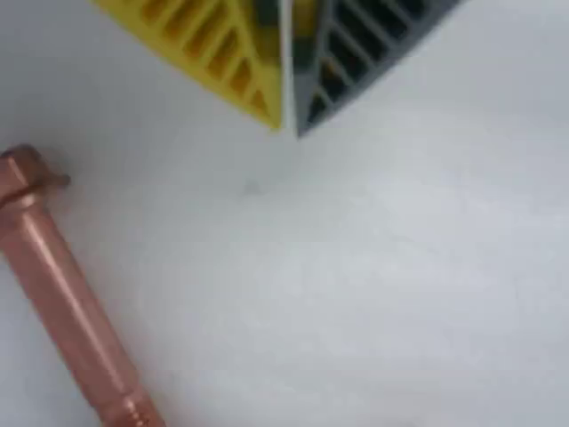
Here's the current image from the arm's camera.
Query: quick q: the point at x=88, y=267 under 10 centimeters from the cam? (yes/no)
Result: No
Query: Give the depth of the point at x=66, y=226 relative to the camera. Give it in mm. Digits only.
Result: 176
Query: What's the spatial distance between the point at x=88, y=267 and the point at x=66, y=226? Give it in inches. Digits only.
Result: 0.8
